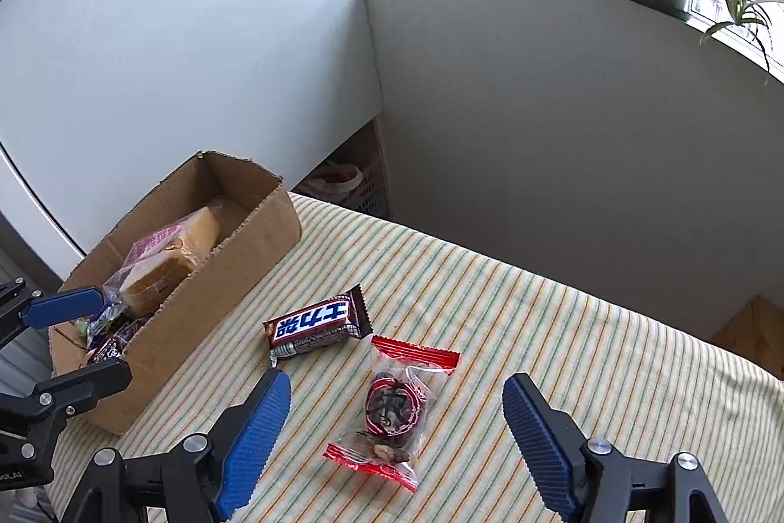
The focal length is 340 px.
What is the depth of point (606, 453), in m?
0.064
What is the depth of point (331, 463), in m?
0.186
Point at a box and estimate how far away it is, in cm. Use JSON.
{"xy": [258, 224], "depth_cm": 23.8}
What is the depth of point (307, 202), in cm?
32.1
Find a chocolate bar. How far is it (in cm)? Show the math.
Location: (338, 319)
Edges: (269, 340), (366, 309)
Size in the image = sqrt((366 - 269)^2 + (340 - 309)^2) = 102 px
True size ≈ 7.0 cm
Depth = focal length * true size / size in the image = 340 * 7.0 / 102 = 23.3 cm
